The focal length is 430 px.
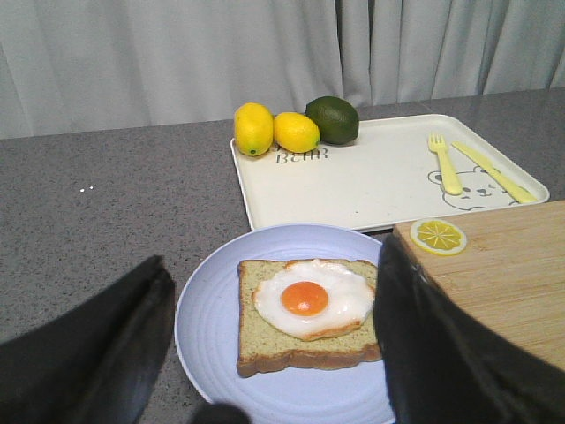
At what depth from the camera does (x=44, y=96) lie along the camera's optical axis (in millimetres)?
668

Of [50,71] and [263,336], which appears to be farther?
[50,71]

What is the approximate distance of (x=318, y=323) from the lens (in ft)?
1.17

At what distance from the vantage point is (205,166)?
625 mm

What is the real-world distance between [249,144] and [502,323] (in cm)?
38.2

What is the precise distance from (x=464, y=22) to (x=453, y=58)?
6.4 centimetres

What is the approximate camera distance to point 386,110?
2.604ft

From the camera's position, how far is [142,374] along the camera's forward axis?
9.3 centimetres

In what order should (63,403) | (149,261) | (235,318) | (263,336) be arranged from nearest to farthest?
(63,403)
(149,261)
(263,336)
(235,318)

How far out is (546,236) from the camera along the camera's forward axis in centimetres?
46.7

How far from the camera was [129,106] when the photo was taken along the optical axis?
0.71 meters

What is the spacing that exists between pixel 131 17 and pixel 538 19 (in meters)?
0.70

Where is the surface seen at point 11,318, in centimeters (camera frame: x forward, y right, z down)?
(40.3, -25.0, 11.6)

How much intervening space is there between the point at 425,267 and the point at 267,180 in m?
0.24

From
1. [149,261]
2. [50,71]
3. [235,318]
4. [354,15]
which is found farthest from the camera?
[354,15]

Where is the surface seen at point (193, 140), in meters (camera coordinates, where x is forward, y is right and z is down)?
(0.697, -0.144, -0.084)

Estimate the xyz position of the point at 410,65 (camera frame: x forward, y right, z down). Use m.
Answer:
(0.784, 0.230, -0.228)

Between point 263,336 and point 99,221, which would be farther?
point 99,221

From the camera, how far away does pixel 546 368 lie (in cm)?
6.9

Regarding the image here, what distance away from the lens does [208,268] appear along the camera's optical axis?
418mm

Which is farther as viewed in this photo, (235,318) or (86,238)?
(86,238)

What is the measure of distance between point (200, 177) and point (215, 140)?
110mm

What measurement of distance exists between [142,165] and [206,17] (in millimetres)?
243
